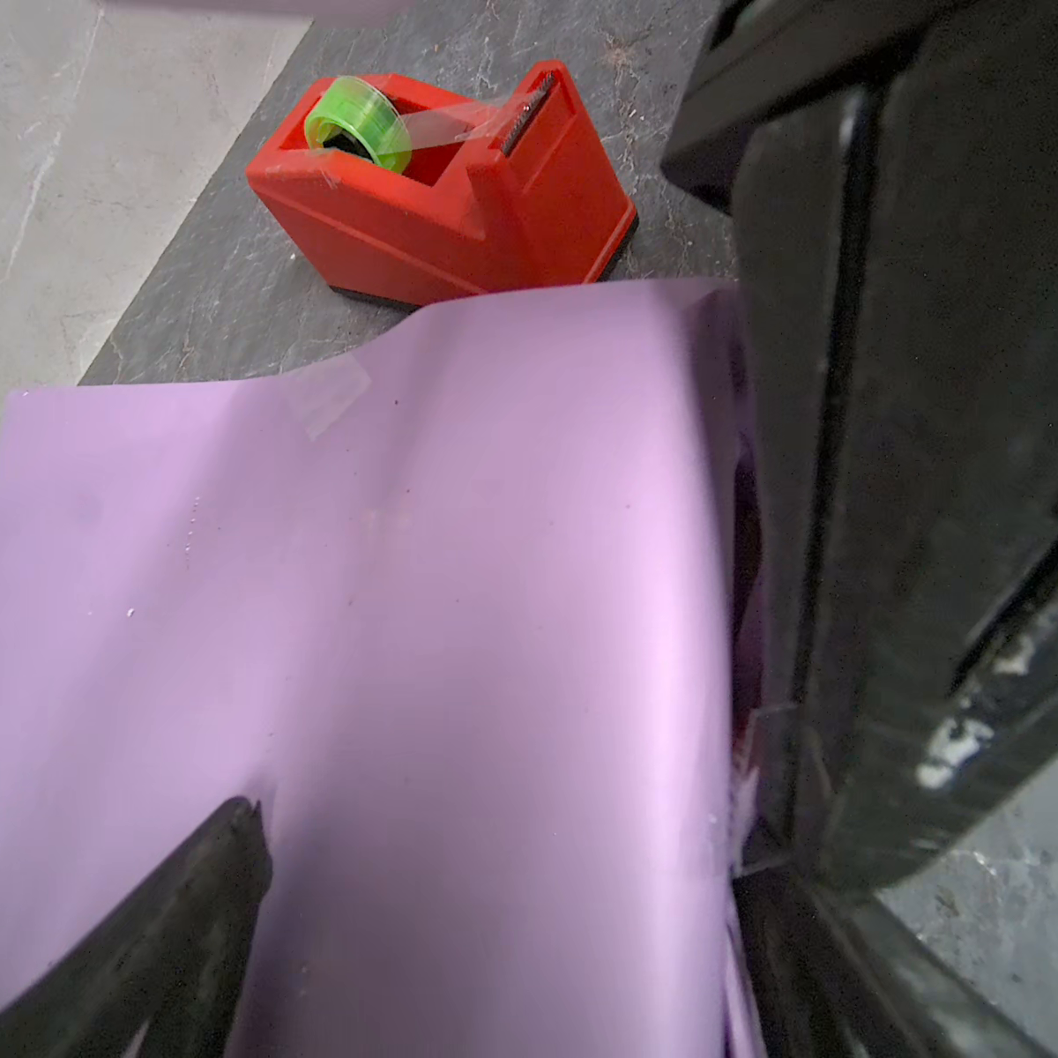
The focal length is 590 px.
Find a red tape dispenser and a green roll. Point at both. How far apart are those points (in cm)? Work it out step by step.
Red tape dispenser: at (432, 196), depth ≈ 21.1 cm
Green roll: at (355, 122), depth ≈ 22.1 cm
Gap in the image plane ≈ 4.2 cm
Depth gap = 22.1 - 21.1 = 1.0 cm
Distance = sqrt(gap in the image plane^2 + depth gap^2) = sqrt(4.2^2 + 1.0^2) = 4.3 cm
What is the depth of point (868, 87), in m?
0.05
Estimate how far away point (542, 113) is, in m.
0.19
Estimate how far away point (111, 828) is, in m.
0.11
